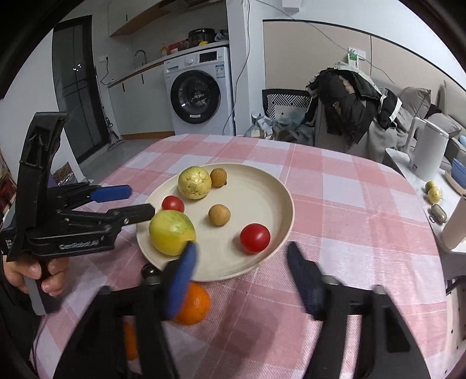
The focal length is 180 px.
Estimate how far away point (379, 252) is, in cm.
16.6
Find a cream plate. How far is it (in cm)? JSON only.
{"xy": [253, 195], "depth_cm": 25.3}
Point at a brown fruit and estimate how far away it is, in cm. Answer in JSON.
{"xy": [219, 174], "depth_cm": 26.3}
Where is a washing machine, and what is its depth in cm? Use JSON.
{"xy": [198, 79], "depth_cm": 112.4}
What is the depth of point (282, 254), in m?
0.18
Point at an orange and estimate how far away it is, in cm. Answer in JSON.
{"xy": [196, 305], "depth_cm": 12.2}
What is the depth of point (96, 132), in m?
1.59
